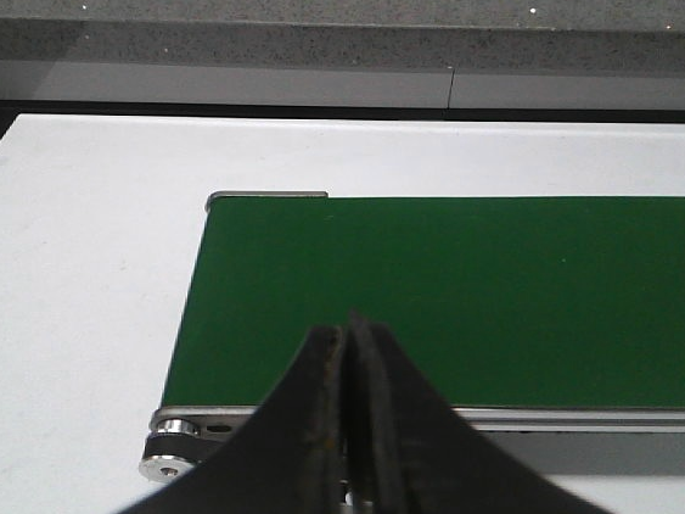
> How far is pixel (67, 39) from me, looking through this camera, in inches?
20.7
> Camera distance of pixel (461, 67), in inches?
20.8
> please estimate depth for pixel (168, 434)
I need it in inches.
11.2
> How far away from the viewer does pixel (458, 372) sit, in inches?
12.0
